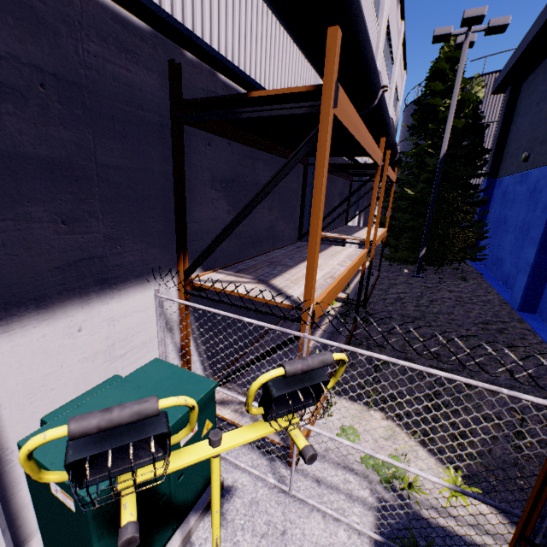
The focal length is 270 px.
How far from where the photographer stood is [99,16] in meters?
2.38

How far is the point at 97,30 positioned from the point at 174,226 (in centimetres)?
192

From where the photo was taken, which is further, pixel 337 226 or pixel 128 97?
pixel 337 226

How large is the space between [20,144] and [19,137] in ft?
0.17

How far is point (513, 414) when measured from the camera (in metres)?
4.76

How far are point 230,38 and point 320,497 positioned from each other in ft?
19.8

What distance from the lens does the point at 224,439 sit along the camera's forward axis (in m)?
1.28

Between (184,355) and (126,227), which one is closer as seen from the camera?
(126,227)

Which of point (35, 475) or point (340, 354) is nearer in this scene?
point (35, 475)

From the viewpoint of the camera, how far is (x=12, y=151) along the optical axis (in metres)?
2.02

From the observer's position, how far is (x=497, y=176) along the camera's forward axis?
53.9 ft

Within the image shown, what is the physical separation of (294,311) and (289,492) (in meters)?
4.98

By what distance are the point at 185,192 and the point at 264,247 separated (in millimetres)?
2580

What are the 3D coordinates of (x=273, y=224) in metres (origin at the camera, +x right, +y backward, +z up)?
(0.01, -6.20, 1.11)

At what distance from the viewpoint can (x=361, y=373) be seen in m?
5.67

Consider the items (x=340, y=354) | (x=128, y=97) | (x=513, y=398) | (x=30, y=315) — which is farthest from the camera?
(x=513, y=398)

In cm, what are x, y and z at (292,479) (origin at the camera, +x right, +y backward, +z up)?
(22, -315, -237)

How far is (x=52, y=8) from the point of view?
209cm

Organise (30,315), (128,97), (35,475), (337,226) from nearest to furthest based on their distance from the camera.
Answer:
1. (35,475)
2. (30,315)
3. (128,97)
4. (337,226)

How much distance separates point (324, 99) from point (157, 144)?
1.91 meters

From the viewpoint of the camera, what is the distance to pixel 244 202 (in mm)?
4961

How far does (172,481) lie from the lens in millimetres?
2457

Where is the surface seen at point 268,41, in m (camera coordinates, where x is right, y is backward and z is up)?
(-0.08, -4.78, 4.05)
